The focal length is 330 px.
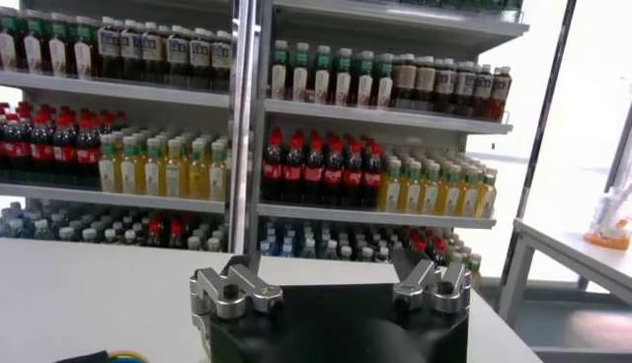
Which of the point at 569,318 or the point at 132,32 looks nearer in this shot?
the point at 132,32

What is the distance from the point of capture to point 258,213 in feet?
3.70

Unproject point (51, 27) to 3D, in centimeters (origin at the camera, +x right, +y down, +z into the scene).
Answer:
(-84.2, -49.7, 102.2)

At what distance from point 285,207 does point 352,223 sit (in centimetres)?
41.0

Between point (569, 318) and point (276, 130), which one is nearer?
point (276, 130)

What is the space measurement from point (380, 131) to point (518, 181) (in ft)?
2.91

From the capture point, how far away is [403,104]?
1.15m

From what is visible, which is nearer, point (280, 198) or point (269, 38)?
point (269, 38)

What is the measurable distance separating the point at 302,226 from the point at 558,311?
1.77m

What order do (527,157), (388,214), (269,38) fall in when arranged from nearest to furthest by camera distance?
(269,38), (388,214), (527,157)

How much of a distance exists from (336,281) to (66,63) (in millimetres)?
1109

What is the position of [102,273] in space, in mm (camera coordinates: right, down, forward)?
(-339, 138, 506)

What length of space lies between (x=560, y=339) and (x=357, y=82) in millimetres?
1754

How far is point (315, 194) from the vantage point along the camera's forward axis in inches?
46.03

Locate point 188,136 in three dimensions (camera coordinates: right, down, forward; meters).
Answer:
(-0.477, -0.177, 1.184)

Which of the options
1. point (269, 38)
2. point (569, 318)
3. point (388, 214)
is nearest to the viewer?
point (269, 38)

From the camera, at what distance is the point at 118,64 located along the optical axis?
105.7cm

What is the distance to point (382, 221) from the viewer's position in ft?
3.86

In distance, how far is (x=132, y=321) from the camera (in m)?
0.41

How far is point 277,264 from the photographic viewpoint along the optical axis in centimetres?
59.1

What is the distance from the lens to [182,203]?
1101 mm

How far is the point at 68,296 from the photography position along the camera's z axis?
44.7 centimetres

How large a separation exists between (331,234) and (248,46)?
2.513ft
